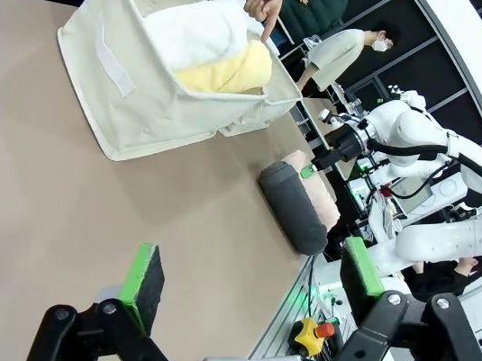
real length of the dark grey towel located at [285, 193]:
20.6cm
the dark grey towel located at [285, 193] physical width:
7.7cm
distance between the yellow towel located at [246, 71] and the dark grey towel located at [285, 193]:
25.7cm
